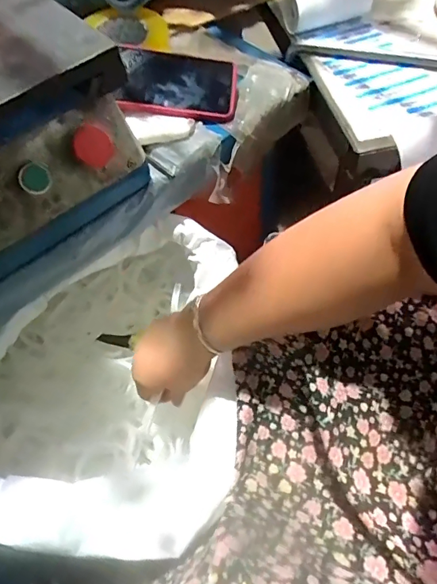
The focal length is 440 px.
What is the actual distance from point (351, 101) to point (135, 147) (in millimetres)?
270

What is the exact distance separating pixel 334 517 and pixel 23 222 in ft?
1.308

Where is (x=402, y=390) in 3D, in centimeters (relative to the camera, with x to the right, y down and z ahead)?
(16.4, 8.8, 39.0)

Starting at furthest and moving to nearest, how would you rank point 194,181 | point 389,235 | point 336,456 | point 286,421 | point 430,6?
point 430,6, point 194,181, point 286,421, point 336,456, point 389,235

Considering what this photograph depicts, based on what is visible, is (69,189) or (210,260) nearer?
(69,189)

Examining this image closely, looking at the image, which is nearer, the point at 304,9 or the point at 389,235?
the point at 389,235

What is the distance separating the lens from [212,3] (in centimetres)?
69.7

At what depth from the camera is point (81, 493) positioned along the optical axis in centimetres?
42.3

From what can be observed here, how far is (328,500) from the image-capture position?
0.399 m

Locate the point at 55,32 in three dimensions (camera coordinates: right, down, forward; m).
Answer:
(-0.150, -0.238, 0.402)

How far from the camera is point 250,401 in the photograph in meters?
0.440

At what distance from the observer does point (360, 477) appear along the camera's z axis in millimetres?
367

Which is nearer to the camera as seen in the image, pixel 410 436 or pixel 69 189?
pixel 410 436

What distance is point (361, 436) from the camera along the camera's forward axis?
0.384 metres

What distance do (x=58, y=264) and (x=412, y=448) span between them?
0.395m

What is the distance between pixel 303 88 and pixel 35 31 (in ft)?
1.099

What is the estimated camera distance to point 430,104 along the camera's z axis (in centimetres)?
51.8

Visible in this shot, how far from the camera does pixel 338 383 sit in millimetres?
388

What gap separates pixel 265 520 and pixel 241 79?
529 millimetres

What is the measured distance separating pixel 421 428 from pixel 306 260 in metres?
0.198

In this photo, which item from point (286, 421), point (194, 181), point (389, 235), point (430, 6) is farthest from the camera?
point (430, 6)

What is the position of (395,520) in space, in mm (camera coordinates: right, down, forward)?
(142, 183, 351)

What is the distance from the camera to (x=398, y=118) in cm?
51.1
